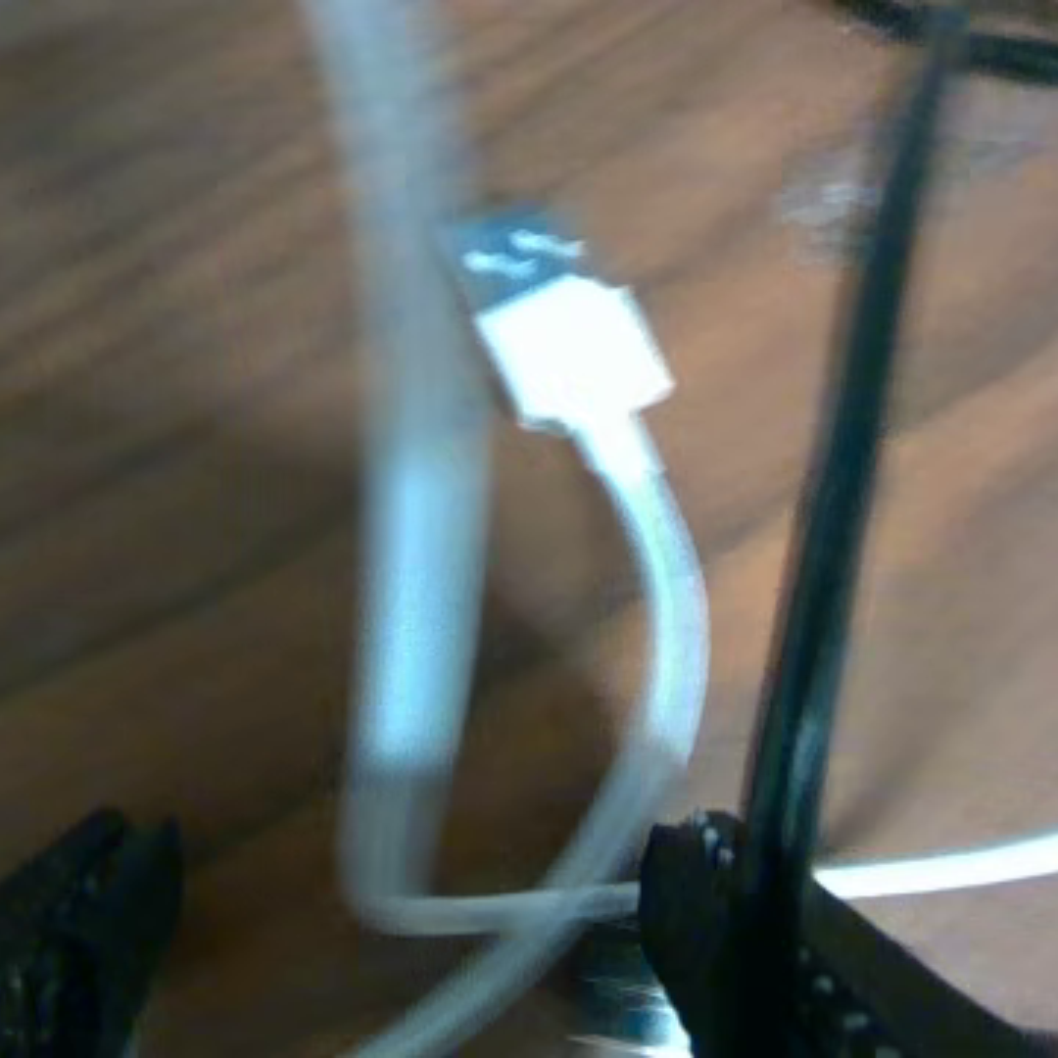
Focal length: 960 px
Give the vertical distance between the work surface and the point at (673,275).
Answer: 0.000m
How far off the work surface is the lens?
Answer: 0.104m
